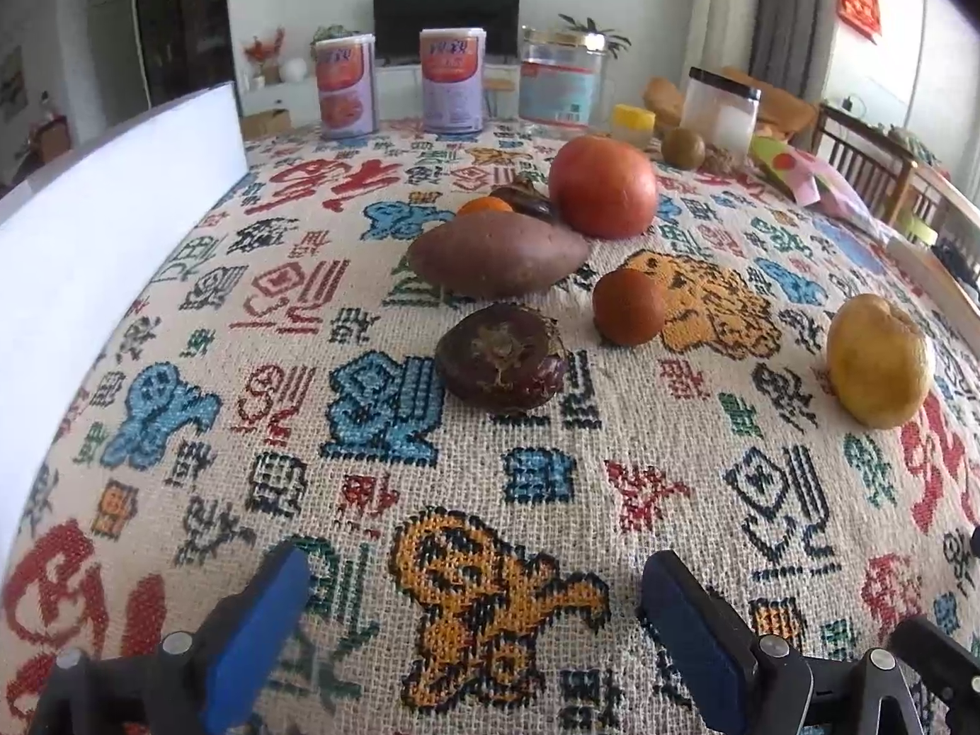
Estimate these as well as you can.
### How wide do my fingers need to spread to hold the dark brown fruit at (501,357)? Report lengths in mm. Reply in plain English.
Somewhere near 40 millimetres.

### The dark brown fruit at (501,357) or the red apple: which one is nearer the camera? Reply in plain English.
The dark brown fruit, by the look of it.

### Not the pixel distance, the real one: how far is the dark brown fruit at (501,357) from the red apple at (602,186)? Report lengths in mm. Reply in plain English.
Just about 142 millimetres.

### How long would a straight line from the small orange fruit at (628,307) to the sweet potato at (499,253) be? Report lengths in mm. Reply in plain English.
Estimated: 55 millimetres.

